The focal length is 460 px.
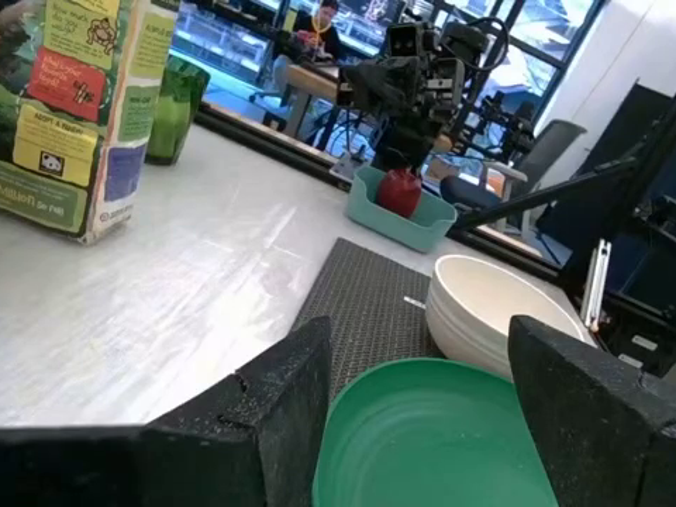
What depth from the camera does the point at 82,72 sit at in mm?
301

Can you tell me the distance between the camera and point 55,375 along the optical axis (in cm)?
25.6

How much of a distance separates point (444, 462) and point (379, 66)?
40.7 centimetres

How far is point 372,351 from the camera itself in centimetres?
37.5

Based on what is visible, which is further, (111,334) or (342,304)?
(342,304)

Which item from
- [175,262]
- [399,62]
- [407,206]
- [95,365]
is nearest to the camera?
[95,365]

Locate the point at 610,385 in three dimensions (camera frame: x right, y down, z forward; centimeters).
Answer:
(4.2, 2.0, 6.5)

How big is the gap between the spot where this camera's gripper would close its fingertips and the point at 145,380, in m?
0.218

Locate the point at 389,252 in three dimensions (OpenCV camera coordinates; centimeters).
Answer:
(6.7, -0.1, 58.0)

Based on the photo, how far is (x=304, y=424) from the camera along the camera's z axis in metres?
0.080

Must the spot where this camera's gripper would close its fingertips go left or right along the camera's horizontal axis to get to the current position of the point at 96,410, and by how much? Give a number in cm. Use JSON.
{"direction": "left", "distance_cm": 14.5}

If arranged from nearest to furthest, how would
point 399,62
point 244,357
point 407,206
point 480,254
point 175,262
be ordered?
point 244,357
point 175,262
point 399,62
point 407,206
point 480,254

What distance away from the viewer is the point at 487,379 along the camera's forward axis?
349 millimetres

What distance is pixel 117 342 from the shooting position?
291mm

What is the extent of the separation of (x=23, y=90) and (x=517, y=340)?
34.5 cm

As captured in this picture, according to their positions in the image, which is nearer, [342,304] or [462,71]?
[342,304]

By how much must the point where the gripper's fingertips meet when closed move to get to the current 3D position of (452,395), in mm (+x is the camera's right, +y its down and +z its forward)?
(66, 85, 224)

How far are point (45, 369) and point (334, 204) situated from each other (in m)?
0.446

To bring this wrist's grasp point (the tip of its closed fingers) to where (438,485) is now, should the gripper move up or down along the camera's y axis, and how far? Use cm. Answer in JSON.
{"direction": "down", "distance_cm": 11.8}

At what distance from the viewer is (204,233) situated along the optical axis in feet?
1.466

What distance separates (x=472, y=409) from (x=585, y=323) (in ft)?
1.300

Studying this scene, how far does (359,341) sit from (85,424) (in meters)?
0.204

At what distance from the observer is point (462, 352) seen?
37.8 cm

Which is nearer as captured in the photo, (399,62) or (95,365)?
(95,365)

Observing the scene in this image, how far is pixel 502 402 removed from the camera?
0.343 meters

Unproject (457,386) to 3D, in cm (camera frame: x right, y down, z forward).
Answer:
(9.1, 10.1, 33.9)
